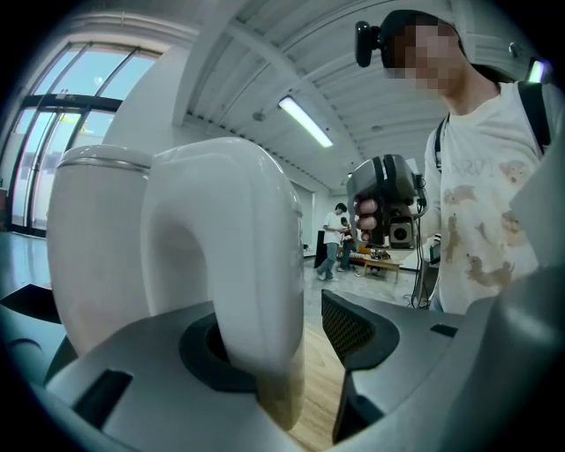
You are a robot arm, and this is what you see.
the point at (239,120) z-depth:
218 centimeters
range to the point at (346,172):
384 centimeters
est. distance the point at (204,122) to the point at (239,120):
79 centimeters
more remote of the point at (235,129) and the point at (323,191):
the point at (323,191)
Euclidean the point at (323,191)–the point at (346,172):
171 centimeters
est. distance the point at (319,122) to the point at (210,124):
221 centimeters
